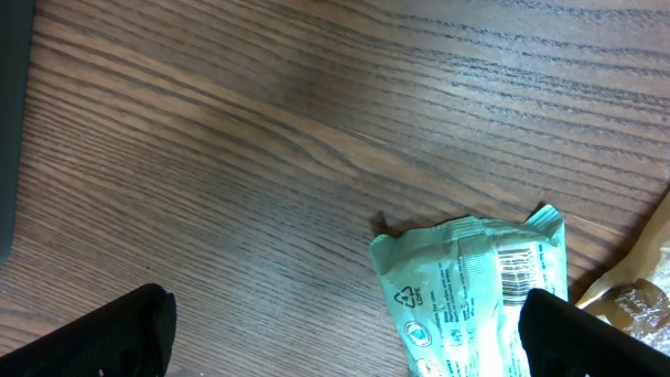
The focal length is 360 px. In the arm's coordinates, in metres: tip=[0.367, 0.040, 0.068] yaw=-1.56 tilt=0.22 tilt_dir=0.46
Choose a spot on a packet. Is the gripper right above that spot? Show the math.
Packet: at (461, 270)
Going straight down, the gripper lands at: (355, 209)
Gap right in the picture ≈ 0.046 m
Gap up in the picture ≈ -0.018 m
Picture right, in the arm's axes = (cos(yaw), sin(yaw)) = (cos(-1.56), sin(-1.56)) = (0.011, -1.000)
Picture up, in the arm's axes = (-sin(yaw), cos(yaw)) = (1.000, 0.011)
Move = gap right · picture right + gap up · picture up = 0.046 · (0.011, -1.000) + (-0.018) · (1.000, 0.011) = (-0.017, -0.046) m
Goal = tip + move = (0.367, 0.040) + (-0.017, -0.046) = (0.350, -0.006) m
Length of the move = √((-0.017)² + (-0.046)²) = 0.049 m
Lined up (within 0.02 m)? 0.049 ≥ 0.02, so no
